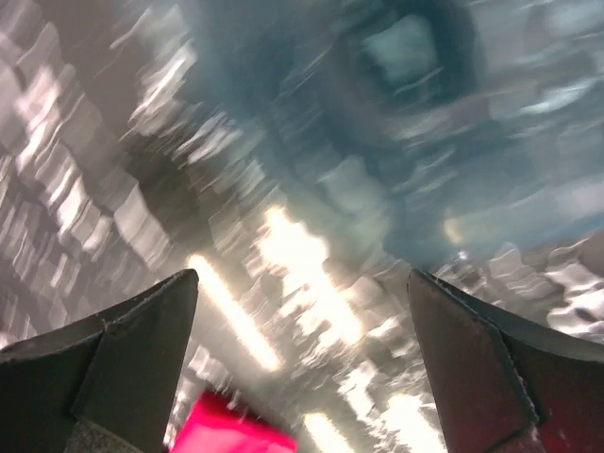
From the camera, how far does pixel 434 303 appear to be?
12.2cm

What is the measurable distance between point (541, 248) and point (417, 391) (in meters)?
0.126

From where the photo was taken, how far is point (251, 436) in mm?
296

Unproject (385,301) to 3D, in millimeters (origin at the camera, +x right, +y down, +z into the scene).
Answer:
(50, 45, 232)

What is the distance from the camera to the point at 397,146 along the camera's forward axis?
0.639ft

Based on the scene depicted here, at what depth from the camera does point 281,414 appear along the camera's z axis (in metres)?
0.292

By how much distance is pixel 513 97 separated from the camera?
6.86 inches

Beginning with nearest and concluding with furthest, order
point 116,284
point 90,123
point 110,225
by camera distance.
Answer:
point 90,123
point 110,225
point 116,284

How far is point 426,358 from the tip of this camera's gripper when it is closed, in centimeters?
5.5

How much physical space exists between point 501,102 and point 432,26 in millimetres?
49

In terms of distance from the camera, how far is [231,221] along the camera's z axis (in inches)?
9.23

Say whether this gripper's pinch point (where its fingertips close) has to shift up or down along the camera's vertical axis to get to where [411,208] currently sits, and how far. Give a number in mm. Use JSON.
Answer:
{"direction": "up", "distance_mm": 32}

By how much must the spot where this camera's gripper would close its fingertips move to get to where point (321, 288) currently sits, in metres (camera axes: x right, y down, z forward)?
(0.012, 0.018, 0.090)

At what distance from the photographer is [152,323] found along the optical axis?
0.349 ft

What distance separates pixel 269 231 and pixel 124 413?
0.490 ft

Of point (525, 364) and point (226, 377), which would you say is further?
point (226, 377)

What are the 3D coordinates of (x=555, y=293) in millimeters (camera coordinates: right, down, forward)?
(141, 36, 206)

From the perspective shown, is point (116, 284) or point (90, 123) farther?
point (116, 284)

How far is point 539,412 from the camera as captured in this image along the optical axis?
6.7 centimetres

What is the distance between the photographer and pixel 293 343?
0.858ft

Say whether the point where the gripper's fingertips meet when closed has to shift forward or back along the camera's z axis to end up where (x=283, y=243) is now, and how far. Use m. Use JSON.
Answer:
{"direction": "forward", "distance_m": 0.083}

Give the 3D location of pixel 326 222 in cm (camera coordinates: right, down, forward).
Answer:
(1.2, -0.5, 22.0)

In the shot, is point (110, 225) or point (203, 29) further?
point (110, 225)

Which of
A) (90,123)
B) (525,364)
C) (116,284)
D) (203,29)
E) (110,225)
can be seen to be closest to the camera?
(525,364)

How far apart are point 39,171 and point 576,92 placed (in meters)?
0.321

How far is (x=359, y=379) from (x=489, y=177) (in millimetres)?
161

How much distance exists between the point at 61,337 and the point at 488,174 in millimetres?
192
